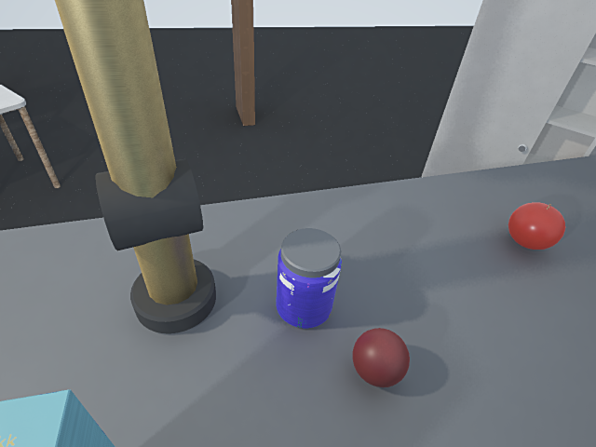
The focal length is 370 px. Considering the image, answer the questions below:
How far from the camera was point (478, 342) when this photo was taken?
19.78 inches

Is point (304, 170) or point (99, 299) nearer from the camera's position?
point (99, 299)

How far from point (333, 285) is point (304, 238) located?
0.225ft

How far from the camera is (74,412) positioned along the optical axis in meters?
0.230

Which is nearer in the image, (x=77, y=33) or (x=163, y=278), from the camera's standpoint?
(x=77, y=33)

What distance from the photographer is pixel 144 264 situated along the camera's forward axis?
16.74 inches

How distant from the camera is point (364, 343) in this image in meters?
0.426

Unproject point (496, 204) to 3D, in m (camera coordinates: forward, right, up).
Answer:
(0.741, 0.400, 0.038)

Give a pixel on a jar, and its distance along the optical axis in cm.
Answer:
(307,277), 42.9 cm

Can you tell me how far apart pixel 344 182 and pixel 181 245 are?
173.2cm

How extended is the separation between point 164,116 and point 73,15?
3.98 inches

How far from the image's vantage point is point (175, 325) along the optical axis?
1.534 feet

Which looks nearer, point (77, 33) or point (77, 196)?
point (77, 33)

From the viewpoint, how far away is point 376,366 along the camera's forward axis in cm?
40.9

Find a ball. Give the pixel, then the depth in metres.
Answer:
(381,358), 0.409 metres

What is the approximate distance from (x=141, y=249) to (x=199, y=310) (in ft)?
0.387

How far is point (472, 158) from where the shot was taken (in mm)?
1556

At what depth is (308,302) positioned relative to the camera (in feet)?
1.495

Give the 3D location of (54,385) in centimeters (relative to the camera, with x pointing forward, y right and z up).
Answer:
(42.4, -28.0, -18.6)
